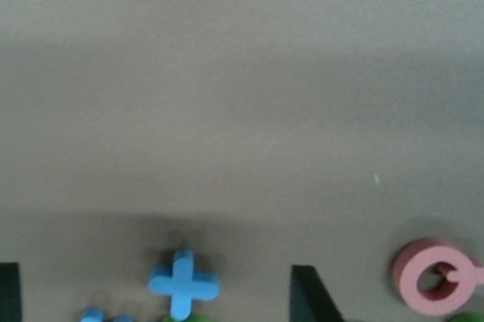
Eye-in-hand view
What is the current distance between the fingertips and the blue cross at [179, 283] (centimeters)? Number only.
3.9
